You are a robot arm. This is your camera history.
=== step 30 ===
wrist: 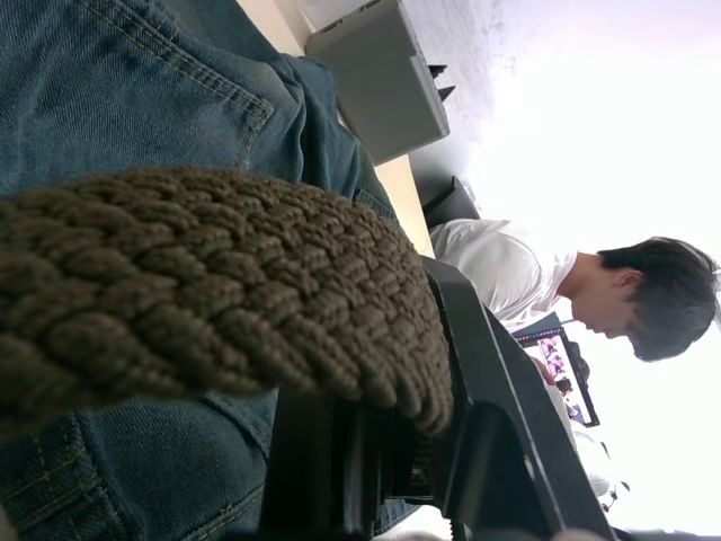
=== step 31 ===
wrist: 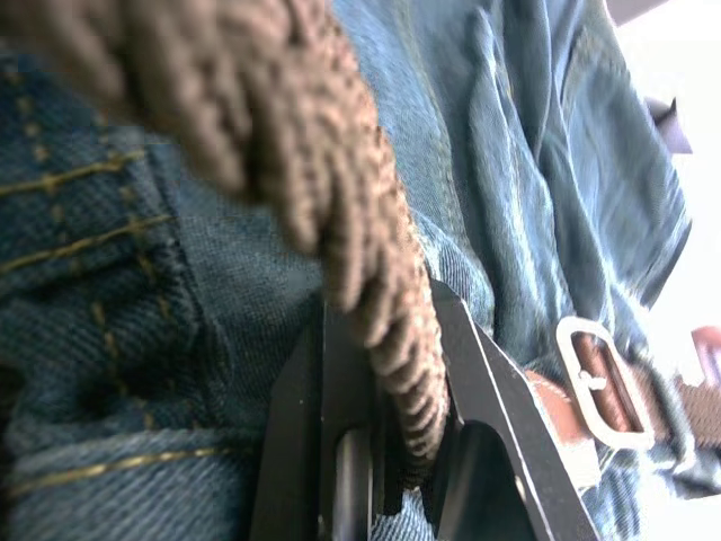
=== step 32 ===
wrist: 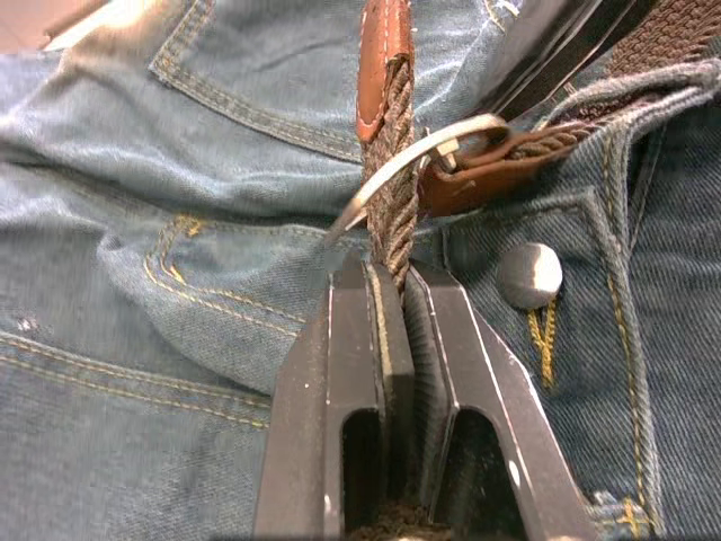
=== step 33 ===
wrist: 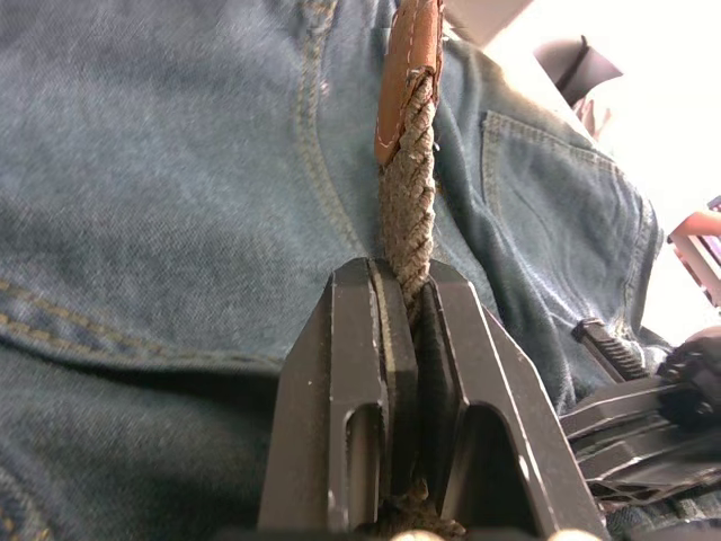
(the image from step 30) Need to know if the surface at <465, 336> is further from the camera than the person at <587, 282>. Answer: nope
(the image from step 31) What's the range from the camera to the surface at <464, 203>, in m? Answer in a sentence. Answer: The depth of the surface at <464, 203> is 0.135 metres.
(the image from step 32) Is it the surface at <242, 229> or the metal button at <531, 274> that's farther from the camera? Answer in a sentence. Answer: In terms of distance to the camera, between the surface at <242, 229> and the metal button at <531, 274> the larger belongs to the surface at <242, 229>.
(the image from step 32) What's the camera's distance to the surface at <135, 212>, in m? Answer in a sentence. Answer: Seen from the camera, the surface at <135, 212> lies at a depth of 0.194 metres.
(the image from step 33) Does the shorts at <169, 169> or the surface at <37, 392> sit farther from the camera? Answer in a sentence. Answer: Between the shorts at <169, 169> and the surface at <37, 392>, the one lying at greater depth is the shorts at <169, 169>.
